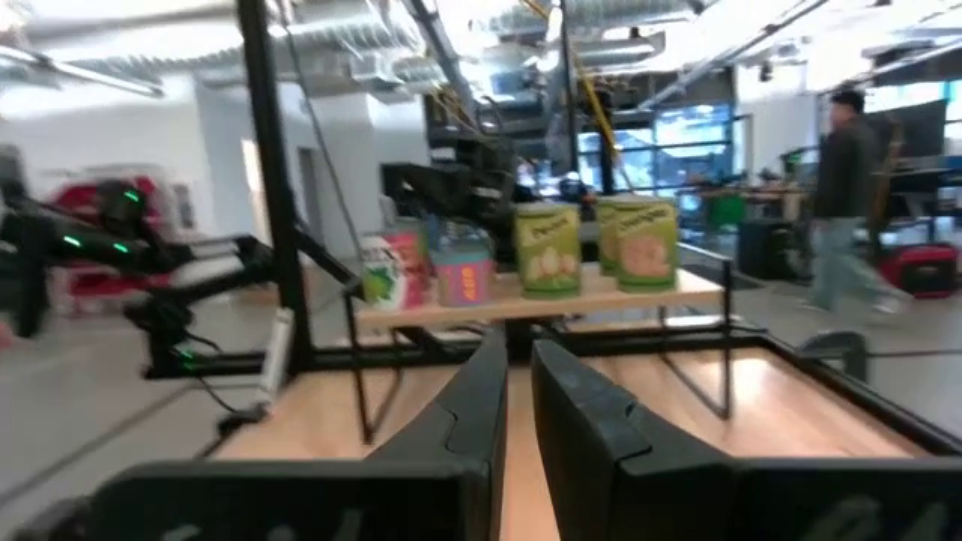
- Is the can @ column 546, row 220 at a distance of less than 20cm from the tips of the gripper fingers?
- no
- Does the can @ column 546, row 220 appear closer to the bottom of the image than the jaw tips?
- no
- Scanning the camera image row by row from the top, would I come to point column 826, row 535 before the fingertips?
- no
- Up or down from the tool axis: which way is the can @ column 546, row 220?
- down
